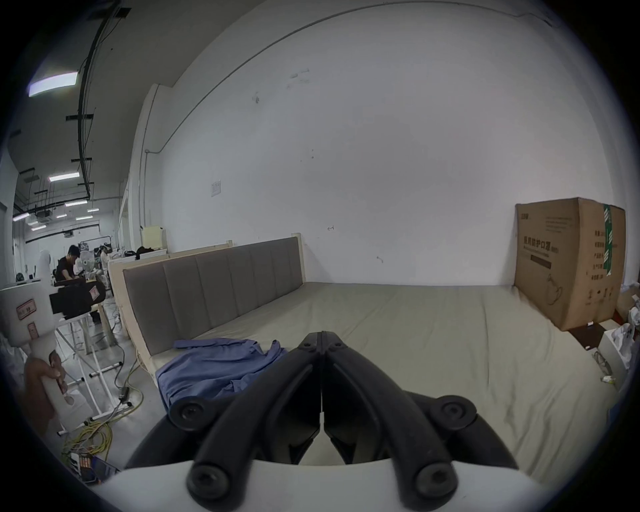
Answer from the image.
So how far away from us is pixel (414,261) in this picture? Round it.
108 centimeters

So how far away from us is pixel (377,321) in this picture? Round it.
72 centimeters

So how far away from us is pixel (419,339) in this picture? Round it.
55 centimeters

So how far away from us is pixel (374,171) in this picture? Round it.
110 centimeters

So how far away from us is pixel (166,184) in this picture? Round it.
282 centimeters

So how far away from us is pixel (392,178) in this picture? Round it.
106 centimeters

